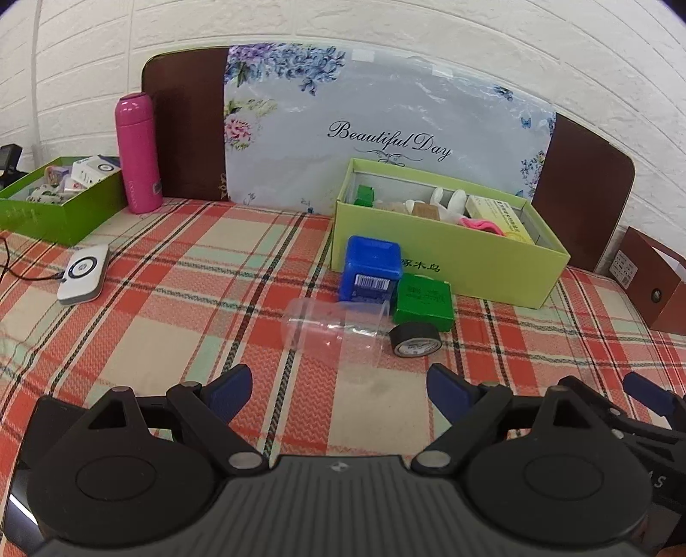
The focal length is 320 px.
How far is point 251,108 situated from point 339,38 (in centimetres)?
16.2

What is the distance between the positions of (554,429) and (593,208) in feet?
1.818

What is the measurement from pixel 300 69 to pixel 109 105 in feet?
1.252

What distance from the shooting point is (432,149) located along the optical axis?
0.406 m

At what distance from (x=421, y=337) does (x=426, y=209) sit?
0.172 m

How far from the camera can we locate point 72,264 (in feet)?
0.956

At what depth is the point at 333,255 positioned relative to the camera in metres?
0.350

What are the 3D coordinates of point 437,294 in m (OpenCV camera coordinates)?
(0.105, 0.004, 0.328)

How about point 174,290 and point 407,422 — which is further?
point 174,290

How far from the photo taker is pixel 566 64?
298 mm

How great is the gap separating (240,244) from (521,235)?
359 millimetres

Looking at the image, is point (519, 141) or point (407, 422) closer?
point (407, 422)

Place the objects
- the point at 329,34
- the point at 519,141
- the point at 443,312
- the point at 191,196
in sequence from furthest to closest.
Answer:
the point at 191,196 > the point at 519,141 > the point at 329,34 > the point at 443,312

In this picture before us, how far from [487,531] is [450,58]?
1.615ft

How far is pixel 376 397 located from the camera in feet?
0.816

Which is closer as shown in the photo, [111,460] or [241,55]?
[111,460]

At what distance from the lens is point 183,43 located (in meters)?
0.344

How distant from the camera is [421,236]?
319 millimetres

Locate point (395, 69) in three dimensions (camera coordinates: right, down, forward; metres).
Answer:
(0.075, -0.293, 0.345)

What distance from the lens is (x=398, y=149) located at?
414mm

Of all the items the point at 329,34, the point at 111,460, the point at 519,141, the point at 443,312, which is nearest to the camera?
the point at 111,460

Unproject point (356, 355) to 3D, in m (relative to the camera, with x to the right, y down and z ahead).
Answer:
(0.016, 0.059, 0.280)

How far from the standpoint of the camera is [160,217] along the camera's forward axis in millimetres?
425
